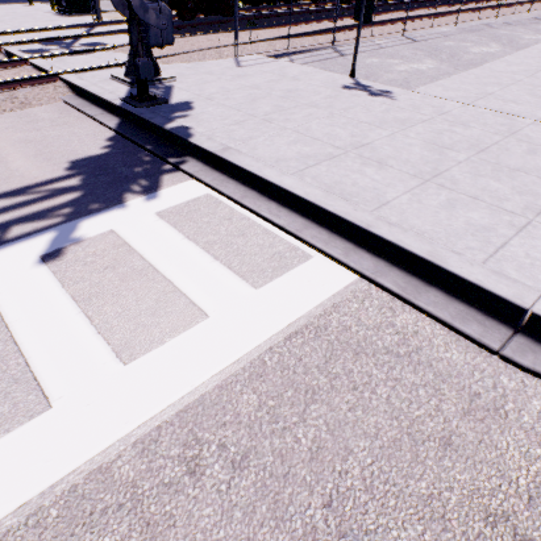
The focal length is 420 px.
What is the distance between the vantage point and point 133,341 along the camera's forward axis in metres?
3.48

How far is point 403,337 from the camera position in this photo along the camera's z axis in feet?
12.2

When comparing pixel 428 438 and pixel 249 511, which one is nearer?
pixel 249 511

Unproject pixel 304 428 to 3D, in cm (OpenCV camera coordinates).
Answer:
(22, 107, 299)

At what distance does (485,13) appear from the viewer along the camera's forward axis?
2104cm

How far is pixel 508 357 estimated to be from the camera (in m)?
3.55

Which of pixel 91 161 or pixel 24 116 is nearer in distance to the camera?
pixel 91 161

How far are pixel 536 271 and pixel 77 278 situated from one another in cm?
437

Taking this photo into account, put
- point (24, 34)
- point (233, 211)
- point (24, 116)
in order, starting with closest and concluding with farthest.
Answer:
point (233, 211)
point (24, 116)
point (24, 34)

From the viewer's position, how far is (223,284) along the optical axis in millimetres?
4105

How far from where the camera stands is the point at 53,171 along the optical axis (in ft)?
19.1

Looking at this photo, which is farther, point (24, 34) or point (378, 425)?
point (24, 34)

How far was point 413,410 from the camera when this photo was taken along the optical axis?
3.18 m

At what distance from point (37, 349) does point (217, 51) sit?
10496 mm

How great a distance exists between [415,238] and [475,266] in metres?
0.61

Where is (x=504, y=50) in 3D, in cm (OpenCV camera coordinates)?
(833, -793, 1523)

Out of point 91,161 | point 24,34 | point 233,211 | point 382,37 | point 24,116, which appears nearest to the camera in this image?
point 233,211

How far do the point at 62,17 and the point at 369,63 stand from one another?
44.0 ft

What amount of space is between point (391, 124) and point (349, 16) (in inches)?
545

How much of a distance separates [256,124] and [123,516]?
19.7ft

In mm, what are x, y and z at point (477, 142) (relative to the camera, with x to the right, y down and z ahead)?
(3196, -2021, 6714)

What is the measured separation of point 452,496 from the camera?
273cm

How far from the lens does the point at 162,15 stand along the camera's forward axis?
685 cm
